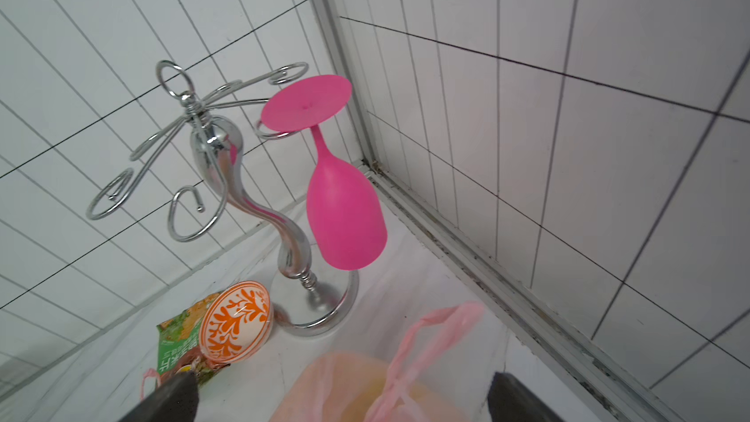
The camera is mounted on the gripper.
Question: Along the tool's pointing axis, how far past the tip is the upturned pink goblet at (344, 210)?
1) 19.9cm
2) 28.0cm
3) 14.1cm
4) 10.0cm
Answer: 1

Question: How far away is the orange-patterned bowl at (236, 321) from the hand's fingertips?
1) 83.1cm
2) 42.3cm
Answer: 2

